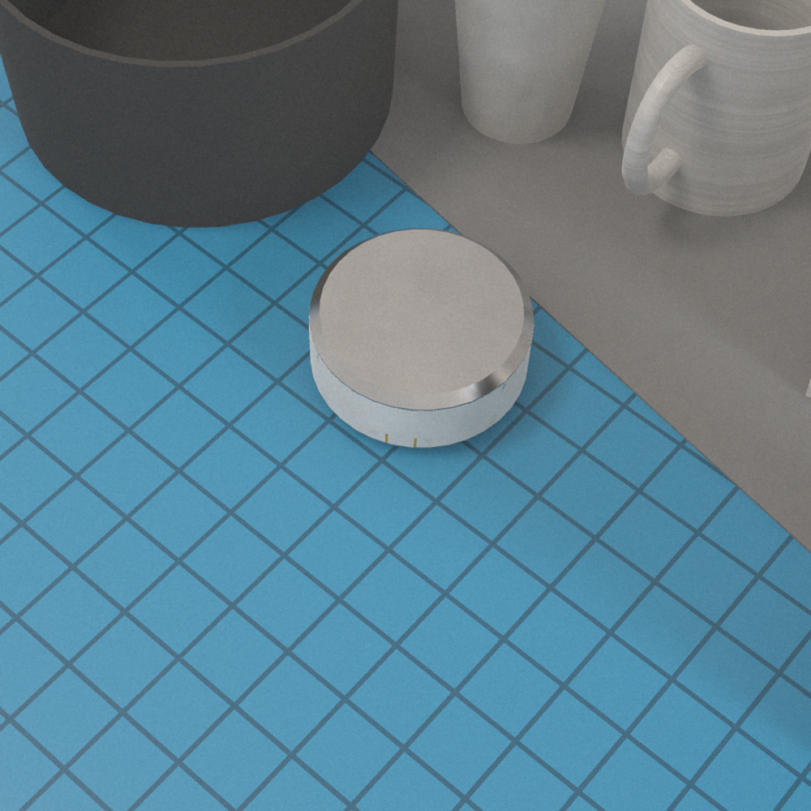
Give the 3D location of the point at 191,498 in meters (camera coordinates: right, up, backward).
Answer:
(-0.079, -0.035, -0.608)

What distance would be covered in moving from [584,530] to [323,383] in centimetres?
11.2

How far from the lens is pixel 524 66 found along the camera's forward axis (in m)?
0.660

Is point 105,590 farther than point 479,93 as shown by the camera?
No

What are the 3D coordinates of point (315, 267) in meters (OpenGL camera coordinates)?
(-0.037, 0.057, -0.669)

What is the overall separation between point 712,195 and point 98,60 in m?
0.255

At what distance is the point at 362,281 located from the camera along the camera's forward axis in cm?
62.1

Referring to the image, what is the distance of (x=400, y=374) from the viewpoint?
598 millimetres

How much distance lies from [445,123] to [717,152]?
12.3 centimetres

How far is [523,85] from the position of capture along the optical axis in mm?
671

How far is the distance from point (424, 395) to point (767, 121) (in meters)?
0.178

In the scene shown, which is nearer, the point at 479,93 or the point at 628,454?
the point at 628,454

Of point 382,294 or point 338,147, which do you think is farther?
point 338,147

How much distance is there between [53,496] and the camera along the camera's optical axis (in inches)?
23.90

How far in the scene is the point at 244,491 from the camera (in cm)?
61.0

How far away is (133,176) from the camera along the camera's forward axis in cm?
65.3

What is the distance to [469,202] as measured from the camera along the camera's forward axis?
688mm

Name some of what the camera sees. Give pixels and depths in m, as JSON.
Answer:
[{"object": "mug", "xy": [719, 104], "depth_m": 0.633}]
